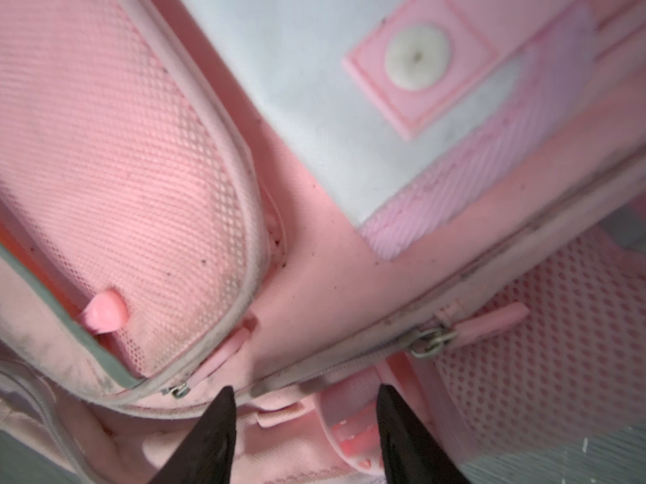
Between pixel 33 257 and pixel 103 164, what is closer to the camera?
pixel 103 164

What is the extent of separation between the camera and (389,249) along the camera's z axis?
71 mm

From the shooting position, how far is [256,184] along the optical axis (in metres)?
0.067

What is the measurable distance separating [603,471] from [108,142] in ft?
0.731

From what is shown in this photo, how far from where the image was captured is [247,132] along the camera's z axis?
0.221 ft

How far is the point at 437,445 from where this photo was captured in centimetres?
6.7

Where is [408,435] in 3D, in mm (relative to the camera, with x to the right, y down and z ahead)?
(22, 48, 73)

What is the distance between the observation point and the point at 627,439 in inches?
4.82

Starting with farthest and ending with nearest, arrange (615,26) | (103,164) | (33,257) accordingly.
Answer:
(33,257)
(103,164)
(615,26)

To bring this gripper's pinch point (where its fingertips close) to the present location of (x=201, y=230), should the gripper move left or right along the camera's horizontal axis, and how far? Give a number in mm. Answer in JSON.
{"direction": "left", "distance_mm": 28}

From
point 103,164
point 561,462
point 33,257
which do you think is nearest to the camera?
point 103,164

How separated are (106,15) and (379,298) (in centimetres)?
9.5

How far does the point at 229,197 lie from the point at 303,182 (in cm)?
1.9

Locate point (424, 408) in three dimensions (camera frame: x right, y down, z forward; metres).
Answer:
(0.031, 0.048, 0.085)

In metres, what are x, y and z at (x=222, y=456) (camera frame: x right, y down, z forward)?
(-0.027, 0.055, 0.072)

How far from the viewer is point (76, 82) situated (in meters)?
0.067

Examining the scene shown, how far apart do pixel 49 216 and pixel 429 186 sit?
0.387 feet

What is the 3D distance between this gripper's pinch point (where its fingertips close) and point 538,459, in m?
0.119

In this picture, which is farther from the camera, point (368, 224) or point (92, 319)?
point (92, 319)

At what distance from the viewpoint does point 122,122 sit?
67 mm

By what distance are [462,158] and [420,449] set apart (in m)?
0.064

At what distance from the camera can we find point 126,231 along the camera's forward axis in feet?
0.261

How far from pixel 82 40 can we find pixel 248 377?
102 mm

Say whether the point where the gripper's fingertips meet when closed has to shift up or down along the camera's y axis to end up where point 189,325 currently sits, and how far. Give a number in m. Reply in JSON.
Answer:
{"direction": "up", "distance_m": 0.026}

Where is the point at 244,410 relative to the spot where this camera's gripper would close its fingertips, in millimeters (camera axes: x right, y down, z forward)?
(-24, 9, 8)

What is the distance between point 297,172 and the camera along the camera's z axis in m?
0.068
